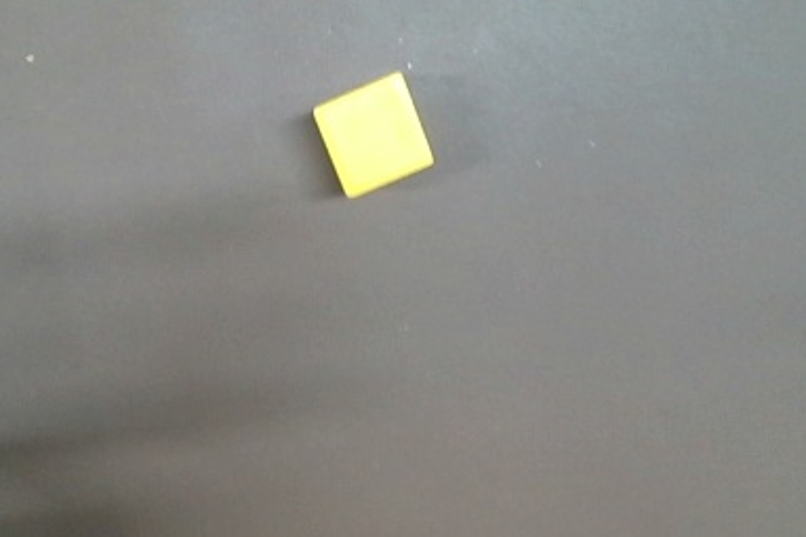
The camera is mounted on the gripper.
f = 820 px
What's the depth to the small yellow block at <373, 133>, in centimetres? 42
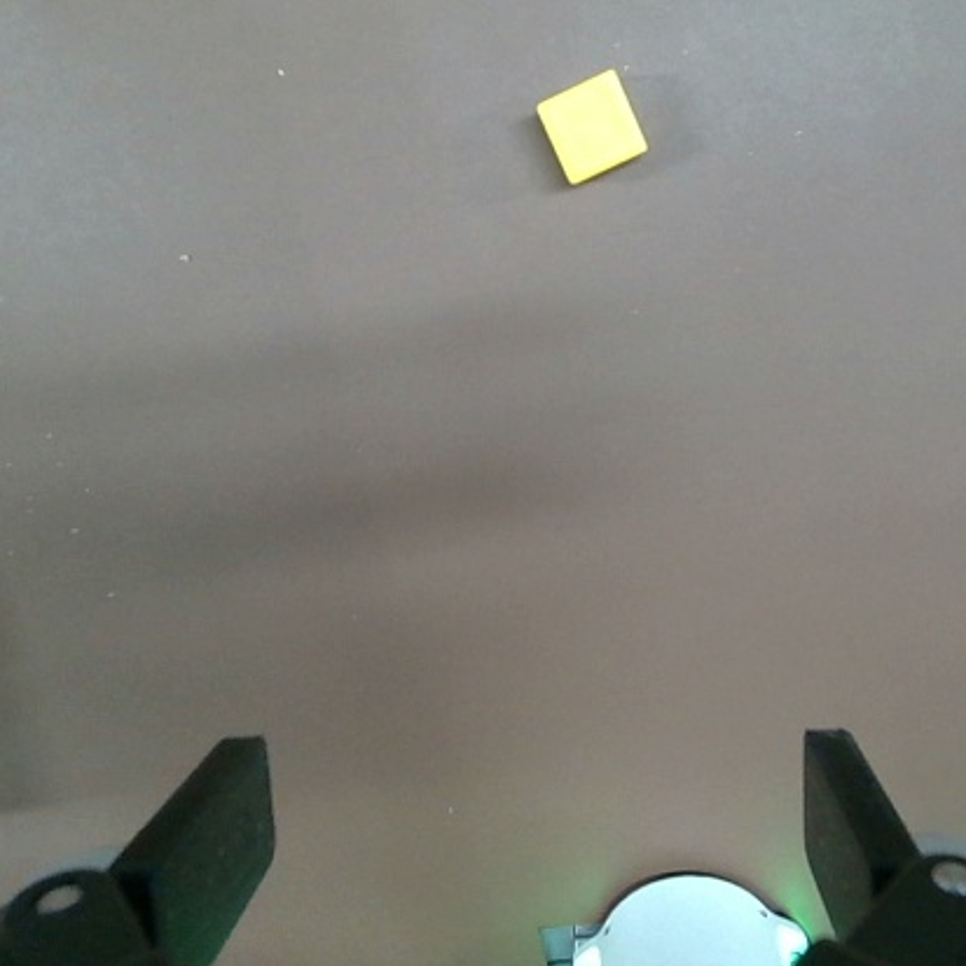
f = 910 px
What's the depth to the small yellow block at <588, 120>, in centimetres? 52
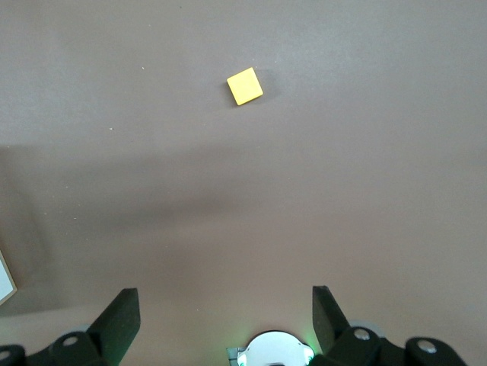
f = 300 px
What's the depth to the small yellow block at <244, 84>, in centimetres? 52
